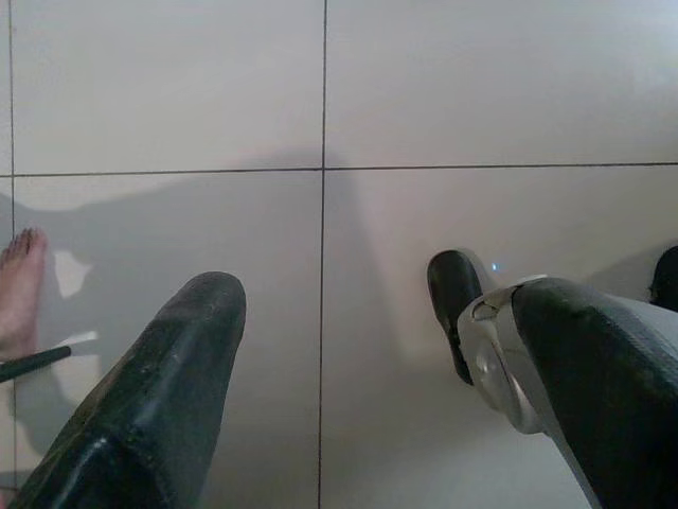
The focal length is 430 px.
If I'm looking through this camera, how far away is point (326, 97)? Answer: 23.5 in
Tell me how far into the scene point (551, 155) sits, measured from the camera. Answer: 22.7 in
How far from the camera would you say point (176, 165) is? Answer: 24.6 in
What distance separates point (228, 344) from the camera? Answer: 3.4 in
how about point (374, 122), is it farther than 10 in from the camera
Answer yes or no. Answer: Yes
distance camera point (353, 100) Answer: 23.4 in
